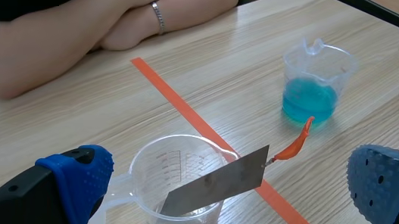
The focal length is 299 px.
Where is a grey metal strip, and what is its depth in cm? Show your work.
Location: (219, 187)
Edges: (211, 172), (224, 199)
Span in the image = sqrt((224 - 211)^2 + (199 - 172)^2) = 30 px
True span: about 2.3 cm
Distance from the camera = focal length * true span / span in the image = 299 * 2.3 / 30 = 22.9 cm
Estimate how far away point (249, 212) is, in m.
0.34
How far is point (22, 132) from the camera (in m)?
0.41
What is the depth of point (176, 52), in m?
0.56
